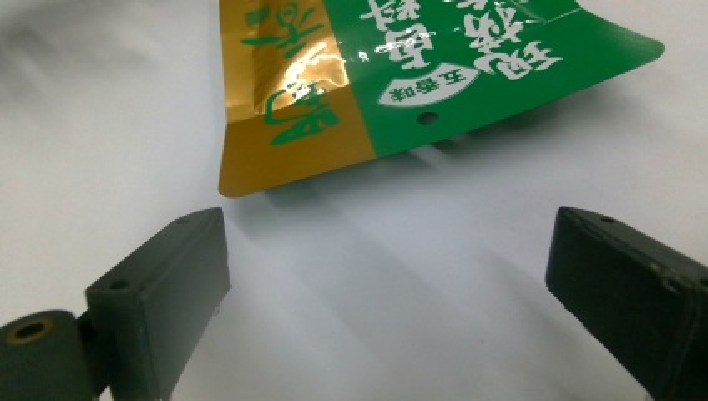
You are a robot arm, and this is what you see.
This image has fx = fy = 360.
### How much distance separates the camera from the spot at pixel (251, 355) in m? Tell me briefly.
Depth: 0.118 meters.

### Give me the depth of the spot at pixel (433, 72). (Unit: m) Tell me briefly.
0.152 meters or so.

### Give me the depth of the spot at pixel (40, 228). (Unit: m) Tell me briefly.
Estimated at 0.160 meters.

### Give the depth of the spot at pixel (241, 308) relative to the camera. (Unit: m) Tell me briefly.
0.126 meters.

